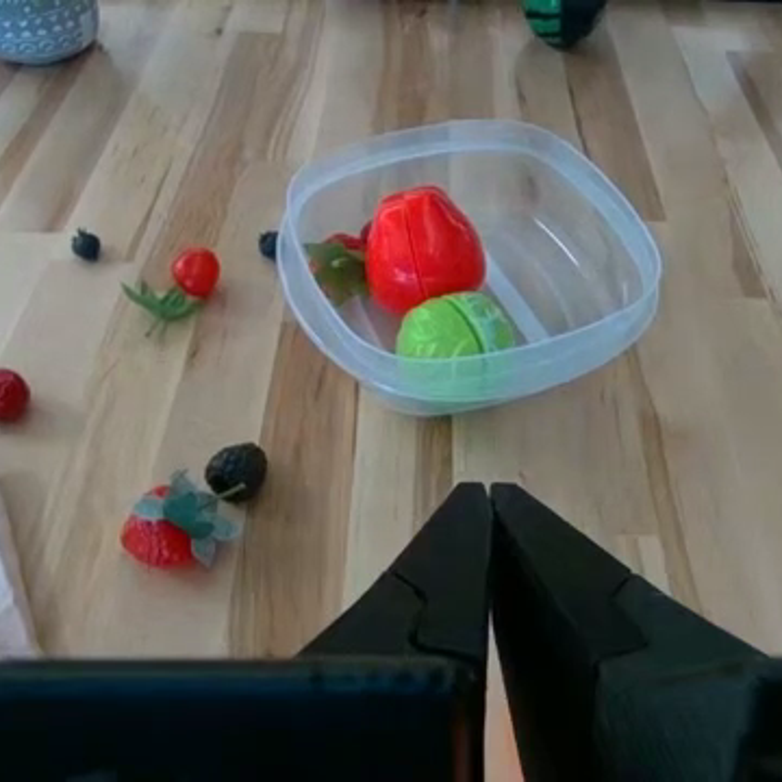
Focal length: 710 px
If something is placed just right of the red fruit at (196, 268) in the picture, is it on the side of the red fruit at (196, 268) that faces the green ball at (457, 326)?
yes
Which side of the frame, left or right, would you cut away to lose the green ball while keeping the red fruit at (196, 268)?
right
